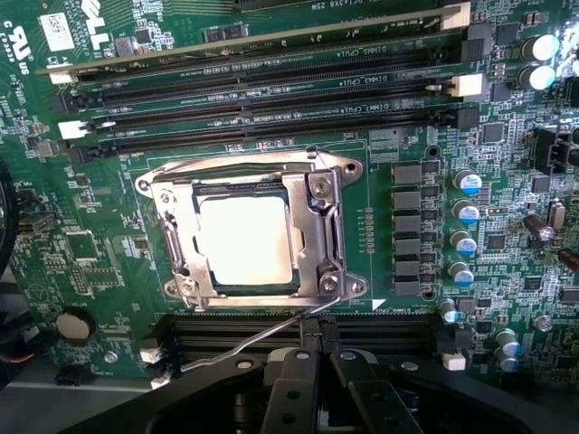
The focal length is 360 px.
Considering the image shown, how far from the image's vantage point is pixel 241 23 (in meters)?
0.132

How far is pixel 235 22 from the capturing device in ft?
0.434

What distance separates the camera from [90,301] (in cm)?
19.7

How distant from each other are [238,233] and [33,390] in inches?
7.00

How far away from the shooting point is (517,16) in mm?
119

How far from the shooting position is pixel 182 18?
135mm

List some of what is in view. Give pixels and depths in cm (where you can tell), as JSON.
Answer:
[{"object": "thin wire lever", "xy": [245, 344]}, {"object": "green motherboard", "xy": [407, 136], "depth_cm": 13.8}]

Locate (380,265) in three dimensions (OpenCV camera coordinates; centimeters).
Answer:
(4.1, 2.0, 16.1)

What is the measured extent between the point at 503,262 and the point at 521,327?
36mm

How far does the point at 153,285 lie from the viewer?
18.5 centimetres

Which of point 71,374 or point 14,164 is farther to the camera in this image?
point 71,374

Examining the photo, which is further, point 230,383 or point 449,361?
point 449,361

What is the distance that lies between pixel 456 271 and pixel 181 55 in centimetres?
13.5

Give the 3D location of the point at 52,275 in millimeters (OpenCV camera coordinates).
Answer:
(-131, 30, 194)

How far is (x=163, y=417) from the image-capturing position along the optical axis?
0.076 meters

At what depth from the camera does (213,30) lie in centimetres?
13.5

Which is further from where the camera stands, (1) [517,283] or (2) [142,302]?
(2) [142,302]

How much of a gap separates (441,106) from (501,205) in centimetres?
4.8
